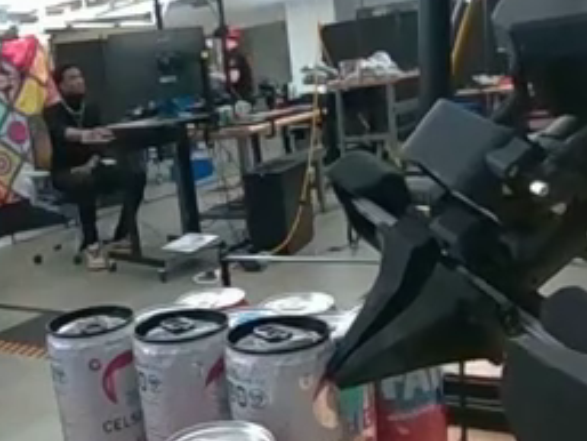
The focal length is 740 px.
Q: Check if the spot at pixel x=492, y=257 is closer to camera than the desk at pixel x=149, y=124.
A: Yes
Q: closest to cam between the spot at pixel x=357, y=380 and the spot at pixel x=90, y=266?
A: spot at pixel x=357, y=380
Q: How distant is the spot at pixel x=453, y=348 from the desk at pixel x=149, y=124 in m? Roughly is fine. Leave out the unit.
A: 4.10
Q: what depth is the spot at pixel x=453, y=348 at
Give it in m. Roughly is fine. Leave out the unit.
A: 0.37
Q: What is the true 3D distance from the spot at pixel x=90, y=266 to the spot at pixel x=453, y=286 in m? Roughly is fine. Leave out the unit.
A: 4.60
